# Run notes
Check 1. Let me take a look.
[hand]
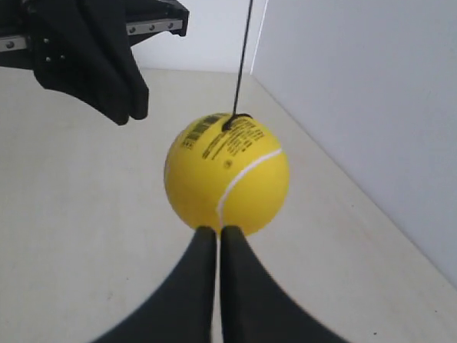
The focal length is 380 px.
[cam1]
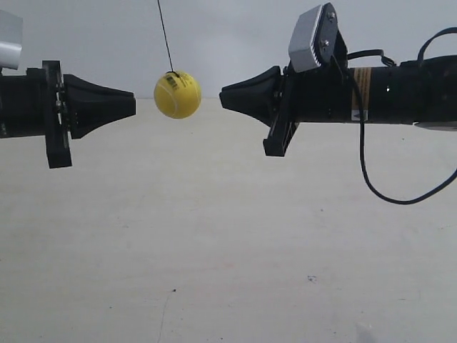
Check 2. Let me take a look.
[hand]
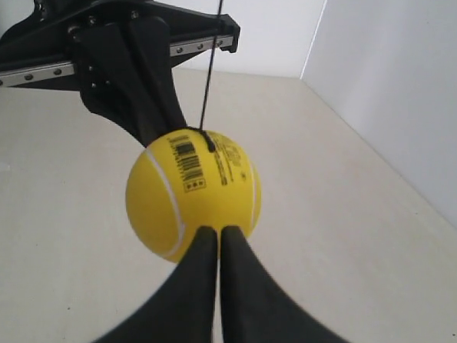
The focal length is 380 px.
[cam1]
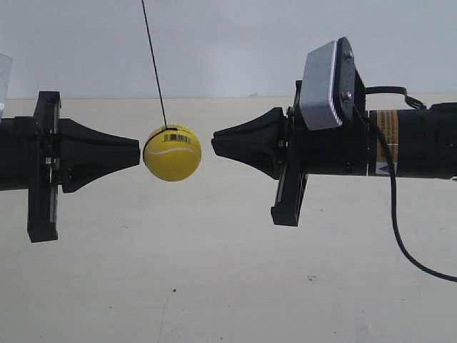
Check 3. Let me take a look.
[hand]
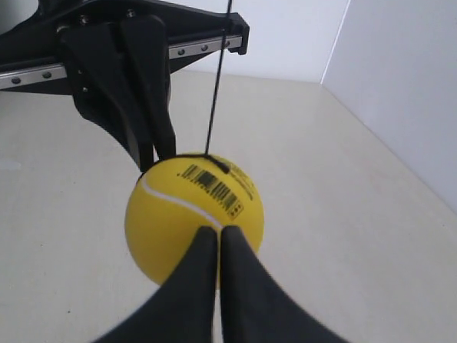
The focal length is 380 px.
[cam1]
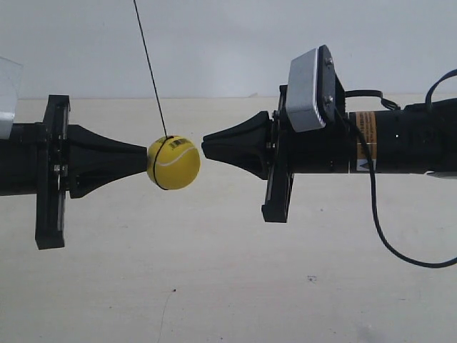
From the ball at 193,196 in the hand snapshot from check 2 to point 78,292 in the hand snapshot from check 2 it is 27.7 cm.
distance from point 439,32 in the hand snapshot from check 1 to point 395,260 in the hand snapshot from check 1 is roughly 28.0 cm
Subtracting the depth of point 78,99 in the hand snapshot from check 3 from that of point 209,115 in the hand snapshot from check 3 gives 49.8 cm.
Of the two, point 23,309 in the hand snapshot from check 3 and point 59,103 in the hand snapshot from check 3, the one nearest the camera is point 23,309 in the hand snapshot from check 3.
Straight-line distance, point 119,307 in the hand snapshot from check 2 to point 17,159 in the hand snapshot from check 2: 26.4 cm.
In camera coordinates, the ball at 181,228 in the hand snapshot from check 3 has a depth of 12.0 cm.
